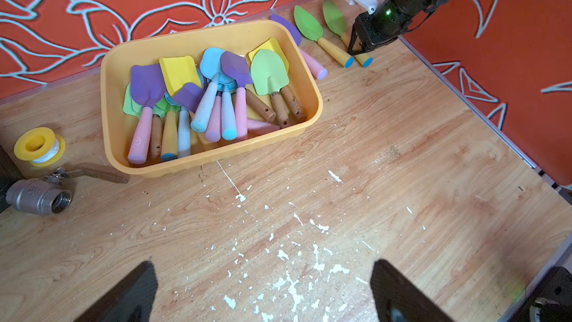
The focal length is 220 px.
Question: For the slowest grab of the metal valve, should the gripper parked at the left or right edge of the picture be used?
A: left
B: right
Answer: B: right

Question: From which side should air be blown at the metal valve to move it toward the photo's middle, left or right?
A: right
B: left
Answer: B: left

